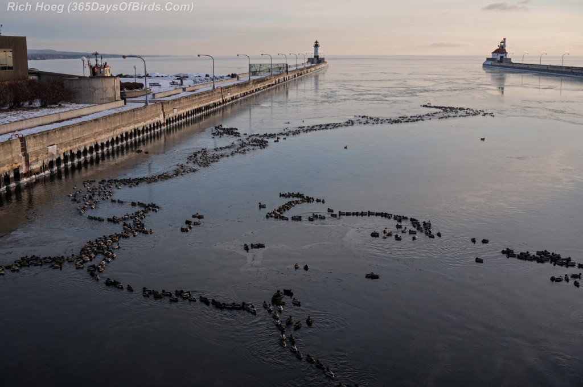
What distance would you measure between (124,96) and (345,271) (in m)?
48.5

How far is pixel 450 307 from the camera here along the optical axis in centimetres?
1980

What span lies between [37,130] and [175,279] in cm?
2474

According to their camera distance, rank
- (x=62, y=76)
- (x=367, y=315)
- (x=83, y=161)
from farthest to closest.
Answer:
(x=62, y=76)
(x=83, y=161)
(x=367, y=315)

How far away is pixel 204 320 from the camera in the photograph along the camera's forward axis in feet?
61.9

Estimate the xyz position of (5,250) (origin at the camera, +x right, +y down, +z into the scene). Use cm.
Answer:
(-1196, 240, 2450)

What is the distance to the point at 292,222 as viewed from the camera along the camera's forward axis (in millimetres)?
28078

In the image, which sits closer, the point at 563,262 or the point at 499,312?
the point at 499,312

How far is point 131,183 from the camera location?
3553 centimetres

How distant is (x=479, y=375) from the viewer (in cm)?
1612

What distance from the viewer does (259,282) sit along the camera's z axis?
21.5 meters

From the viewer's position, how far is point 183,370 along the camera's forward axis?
16.3 metres

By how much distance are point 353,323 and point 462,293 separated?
4.58 metres

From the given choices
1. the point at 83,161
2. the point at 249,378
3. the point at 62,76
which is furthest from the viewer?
the point at 62,76

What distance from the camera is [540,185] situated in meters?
35.2

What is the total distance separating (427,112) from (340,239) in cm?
5147

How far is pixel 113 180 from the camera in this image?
3638 cm

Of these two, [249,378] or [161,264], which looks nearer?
[249,378]

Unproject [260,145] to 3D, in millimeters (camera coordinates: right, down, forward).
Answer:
(-2615, -4006, 49281)

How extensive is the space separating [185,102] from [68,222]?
4232cm

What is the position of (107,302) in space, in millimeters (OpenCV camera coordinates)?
(-6275, 3726, 19984)

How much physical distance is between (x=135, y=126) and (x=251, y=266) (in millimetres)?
34577

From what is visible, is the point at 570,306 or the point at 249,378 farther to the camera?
the point at 570,306
